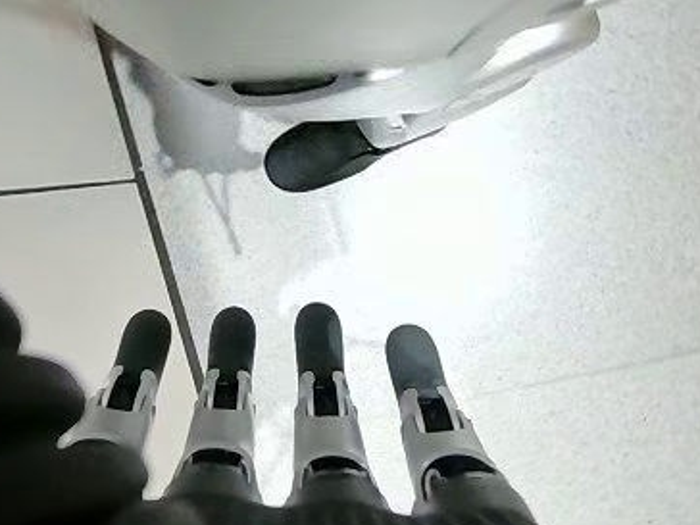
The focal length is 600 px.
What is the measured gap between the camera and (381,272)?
61.3cm

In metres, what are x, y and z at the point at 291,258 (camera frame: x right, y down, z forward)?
(-0.058, -0.004, 0.595)

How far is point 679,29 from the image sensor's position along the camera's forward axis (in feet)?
2.006

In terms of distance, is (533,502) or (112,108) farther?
(533,502)

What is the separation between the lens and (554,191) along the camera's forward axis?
0.626 m

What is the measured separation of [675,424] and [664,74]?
0.336m

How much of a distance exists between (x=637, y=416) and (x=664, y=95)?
0.310 m

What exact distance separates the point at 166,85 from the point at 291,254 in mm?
206

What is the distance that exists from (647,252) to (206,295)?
1.392ft

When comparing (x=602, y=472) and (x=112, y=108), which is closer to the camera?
(x=112, y=108)

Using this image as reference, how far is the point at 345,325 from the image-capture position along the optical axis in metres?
0.614

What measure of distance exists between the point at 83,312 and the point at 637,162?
524mm

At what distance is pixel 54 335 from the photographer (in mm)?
329

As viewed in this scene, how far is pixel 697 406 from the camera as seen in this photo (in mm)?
673

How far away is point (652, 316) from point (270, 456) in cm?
39.3

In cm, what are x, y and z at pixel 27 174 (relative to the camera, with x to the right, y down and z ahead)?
(-18.9, -5.2, 33.0)

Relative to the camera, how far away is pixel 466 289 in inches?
24.74

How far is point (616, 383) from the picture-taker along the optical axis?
66.2cm

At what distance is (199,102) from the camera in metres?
0.562

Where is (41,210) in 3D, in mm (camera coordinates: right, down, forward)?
(-184, -30, 337)
